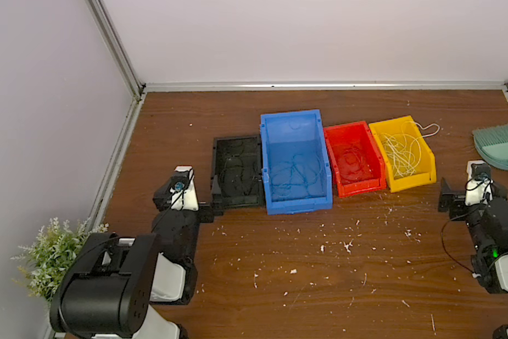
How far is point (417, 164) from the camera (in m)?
1.020
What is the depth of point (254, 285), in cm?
85.7
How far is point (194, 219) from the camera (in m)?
0.805
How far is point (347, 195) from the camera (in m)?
0.982
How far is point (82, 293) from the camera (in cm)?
46.1
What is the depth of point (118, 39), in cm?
113.1
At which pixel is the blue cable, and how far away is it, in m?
(302, 175), 1.037 m
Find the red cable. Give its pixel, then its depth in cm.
(353, 165), 105.4 cm
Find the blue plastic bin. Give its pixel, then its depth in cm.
(296, 161), 106.5 cm
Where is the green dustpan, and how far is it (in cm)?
(496, 146), 107.6 cm
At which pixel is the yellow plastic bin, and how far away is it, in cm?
(411, 163), 104.5 cm
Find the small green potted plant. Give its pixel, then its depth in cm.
(44, 260), 72.2 cm
